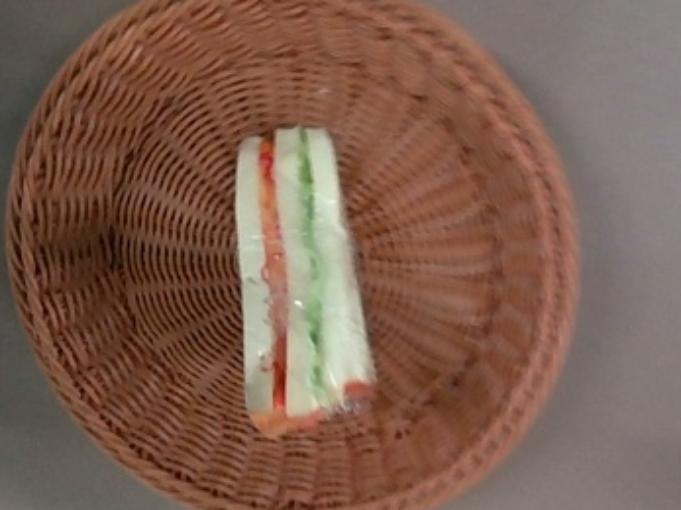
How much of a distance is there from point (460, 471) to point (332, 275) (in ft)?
0.424

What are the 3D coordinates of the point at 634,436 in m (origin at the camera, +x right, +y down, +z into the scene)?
(0.174, 0.107, 0.429)

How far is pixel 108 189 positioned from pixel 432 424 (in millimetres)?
223

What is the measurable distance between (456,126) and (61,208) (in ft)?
0.698

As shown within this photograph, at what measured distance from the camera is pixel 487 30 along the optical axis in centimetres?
39.6

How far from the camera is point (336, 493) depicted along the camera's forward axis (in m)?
0.425

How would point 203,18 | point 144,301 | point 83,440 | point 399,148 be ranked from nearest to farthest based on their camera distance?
1. point 203,18
2. point 399,148
3. point 144,301
4. point 83,440

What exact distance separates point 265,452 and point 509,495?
150 millimetres

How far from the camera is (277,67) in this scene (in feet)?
1.350

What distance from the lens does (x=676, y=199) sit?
0.395 metres

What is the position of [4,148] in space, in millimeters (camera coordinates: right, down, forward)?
(-190, -60, 463)

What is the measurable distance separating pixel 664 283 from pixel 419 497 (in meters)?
0.180

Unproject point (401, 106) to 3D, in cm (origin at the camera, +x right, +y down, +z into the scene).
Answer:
(3.3, -7.7, 40.1)

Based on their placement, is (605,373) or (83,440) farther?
(83,440)

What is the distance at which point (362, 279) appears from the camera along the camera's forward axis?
0.424m

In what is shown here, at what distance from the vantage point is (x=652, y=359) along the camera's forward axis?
41.7 cm

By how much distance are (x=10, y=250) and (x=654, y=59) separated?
1.142ft

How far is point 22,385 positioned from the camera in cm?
49.8

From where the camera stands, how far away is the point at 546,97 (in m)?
0.397

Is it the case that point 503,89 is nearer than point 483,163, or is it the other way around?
point 503,89

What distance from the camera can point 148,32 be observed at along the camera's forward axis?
1.254 ft

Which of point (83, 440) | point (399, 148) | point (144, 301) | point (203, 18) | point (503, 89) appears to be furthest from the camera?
point (83, 440)
